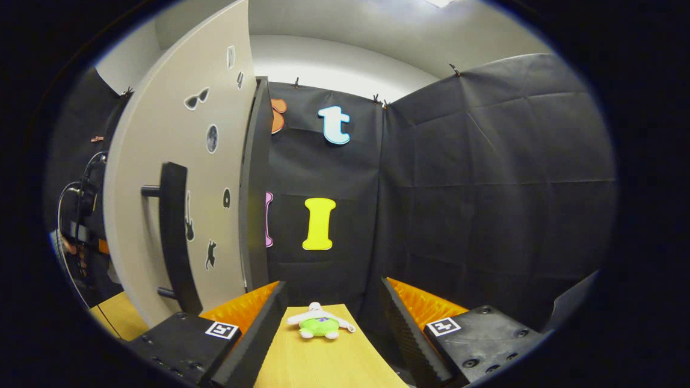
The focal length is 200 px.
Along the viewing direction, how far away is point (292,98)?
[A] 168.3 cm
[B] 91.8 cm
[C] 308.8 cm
[B] 91.8 cm
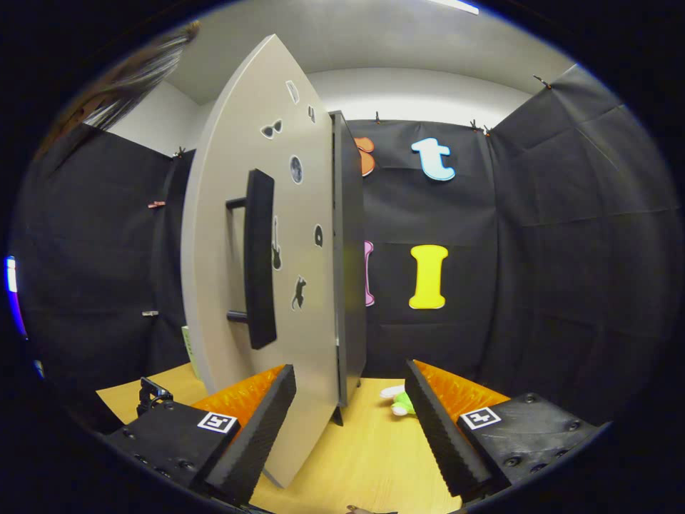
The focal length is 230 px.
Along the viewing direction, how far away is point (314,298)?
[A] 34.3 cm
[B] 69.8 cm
[A] 34.3 cm
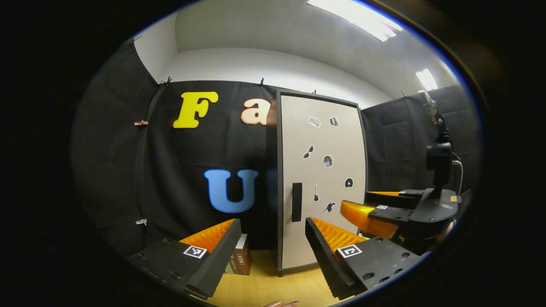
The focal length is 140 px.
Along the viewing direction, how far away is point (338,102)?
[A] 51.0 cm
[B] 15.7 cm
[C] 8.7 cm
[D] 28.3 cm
[A] 51.0 cm
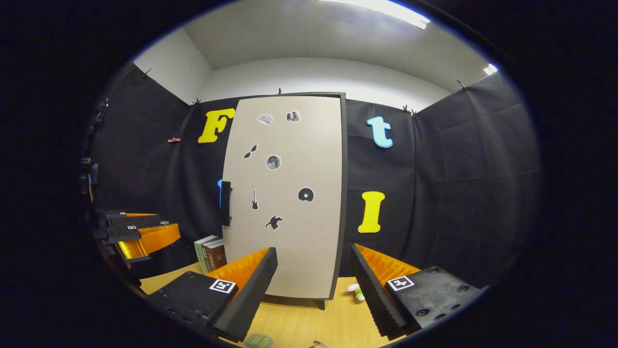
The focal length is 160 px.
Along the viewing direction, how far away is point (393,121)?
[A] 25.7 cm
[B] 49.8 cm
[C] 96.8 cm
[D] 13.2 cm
[C] 96.8 cm
